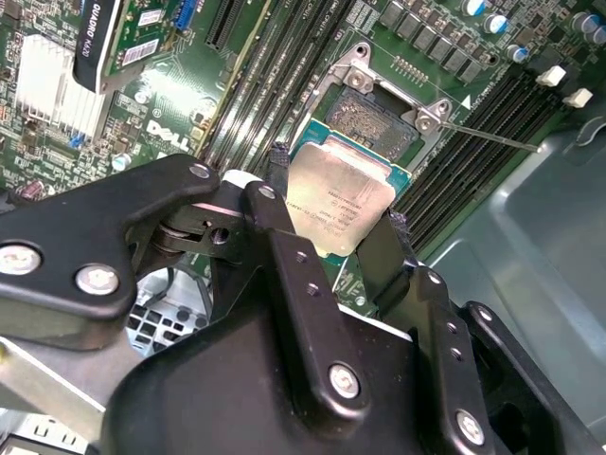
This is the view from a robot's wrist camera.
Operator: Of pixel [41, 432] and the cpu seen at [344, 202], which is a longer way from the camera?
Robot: Pixel [41, 432].
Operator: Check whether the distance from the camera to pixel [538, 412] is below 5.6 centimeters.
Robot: No.
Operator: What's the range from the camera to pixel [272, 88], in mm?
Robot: 205 millimeters.
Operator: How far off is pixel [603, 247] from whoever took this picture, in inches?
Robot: 6.4 inches.
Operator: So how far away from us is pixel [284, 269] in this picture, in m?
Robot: 0.079 meters.
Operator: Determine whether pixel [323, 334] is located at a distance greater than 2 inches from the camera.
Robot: Yes.
